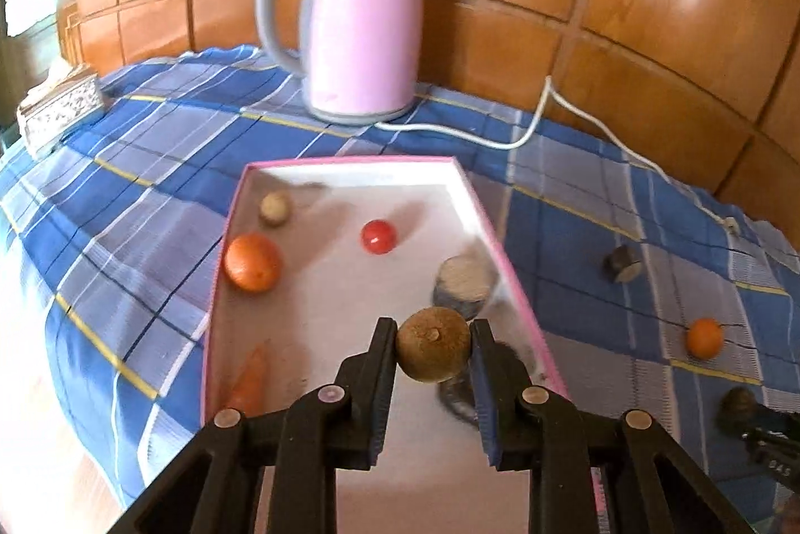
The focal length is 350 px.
1. Tell me how far into the scene the pink-rimmed tray sits, measured from the camera. (Unit: m)
about 0.136 m
2. Tell me how far into the scene the blue checked cloth sits, measured from the camera. (Unit: m)
about 0.354 m
3. How much is the width of the small red fruit @ (378, 234)? (Unit: m)
about 0.025 m
4. What's the z-distance of the small red fruit @ (378, 234) from the camera? (Unit: m)
about 0.239 m
5. How far does the pale round fruit @ (434, 338) lie from the point of view of this shot? (Unit: m)
about 0.101 m
